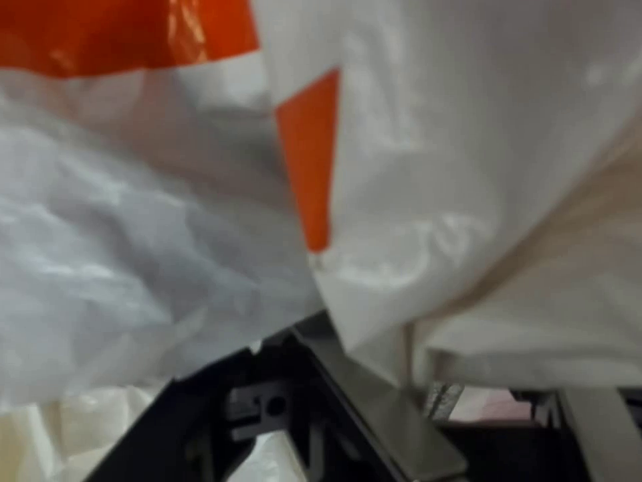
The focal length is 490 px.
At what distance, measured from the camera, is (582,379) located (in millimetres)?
97

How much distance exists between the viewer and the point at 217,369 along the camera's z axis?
0.107 metres

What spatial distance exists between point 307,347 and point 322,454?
0.94 inches

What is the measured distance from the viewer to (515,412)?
17.9 centimetres

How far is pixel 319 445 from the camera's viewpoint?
0.104 metres

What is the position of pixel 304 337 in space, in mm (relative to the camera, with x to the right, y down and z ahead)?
(-4, 22, 113)

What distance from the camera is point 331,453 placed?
3.99 inches

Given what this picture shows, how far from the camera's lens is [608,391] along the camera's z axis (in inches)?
3.80

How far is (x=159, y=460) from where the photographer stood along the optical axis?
8.1cm

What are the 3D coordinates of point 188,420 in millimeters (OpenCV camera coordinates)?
(-25, 33, 91)

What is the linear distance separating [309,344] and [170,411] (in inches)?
1.41

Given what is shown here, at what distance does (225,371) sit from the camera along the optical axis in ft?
0.350

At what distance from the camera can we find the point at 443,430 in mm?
92

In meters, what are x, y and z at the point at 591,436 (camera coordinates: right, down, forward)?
(0.045, 0.033, 0.082)
